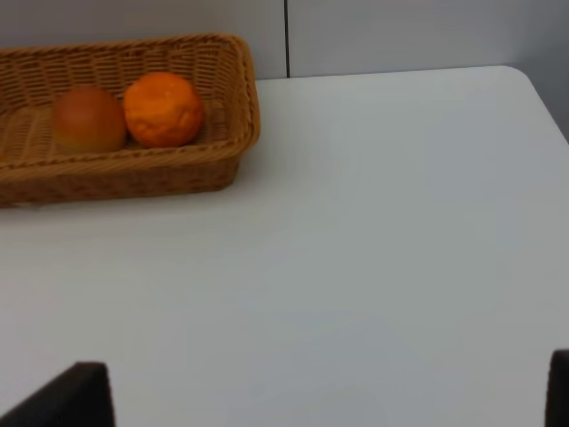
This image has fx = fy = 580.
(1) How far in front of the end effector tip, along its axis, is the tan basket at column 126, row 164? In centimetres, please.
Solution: It's 35.4 centimetres.
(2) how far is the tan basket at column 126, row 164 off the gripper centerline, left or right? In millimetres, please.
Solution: About 149 millimetres to the left, I think.
